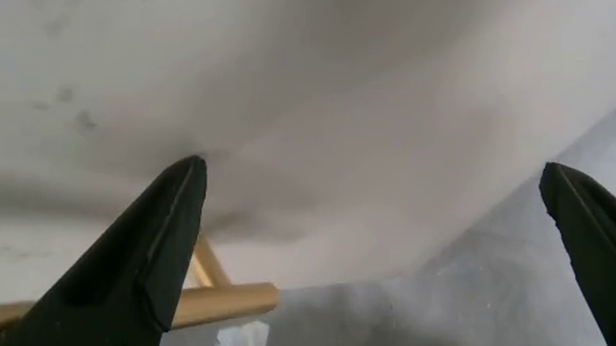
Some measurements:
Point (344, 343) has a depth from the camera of 732 millimeters.
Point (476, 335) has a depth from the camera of 636 millimeters.
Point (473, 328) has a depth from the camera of 640 millimeters.
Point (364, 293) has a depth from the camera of 728 millimeters.
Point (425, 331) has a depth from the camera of 670 millimeters.
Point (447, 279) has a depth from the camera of 666 millimeters.
